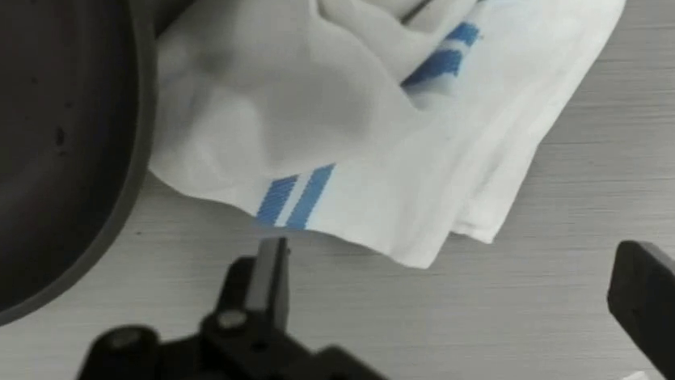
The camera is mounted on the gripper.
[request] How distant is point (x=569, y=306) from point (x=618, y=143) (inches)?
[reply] I'd say 4 in.
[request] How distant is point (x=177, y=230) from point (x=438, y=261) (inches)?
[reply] I'd say 6 in.
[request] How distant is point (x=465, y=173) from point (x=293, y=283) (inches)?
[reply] I'd say 5 in.
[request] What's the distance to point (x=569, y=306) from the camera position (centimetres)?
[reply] The depth is 35 cm.
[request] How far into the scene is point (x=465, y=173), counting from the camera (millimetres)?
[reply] About 294 mm.
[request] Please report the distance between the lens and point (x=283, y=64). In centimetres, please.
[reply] It's roughly 25 cm from the lens.
